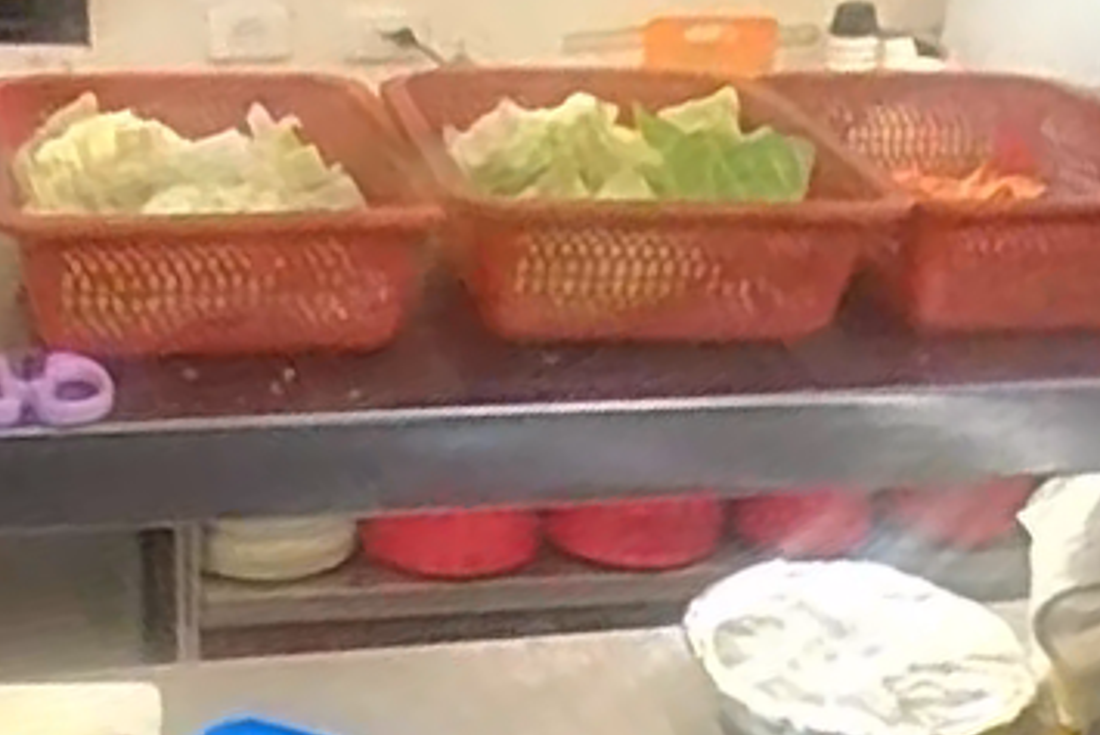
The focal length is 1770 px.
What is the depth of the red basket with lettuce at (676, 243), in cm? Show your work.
Edges: (440, 203), (909, 206)
Actual span ~ 25.3 cm
Apparent span = sqrt((909 - 440)**2 + (206 - 203)**2) = 469 px
Depth = focal length * actual span / apparent span = 1770 * 25.3 / 469 = 95.5 cm
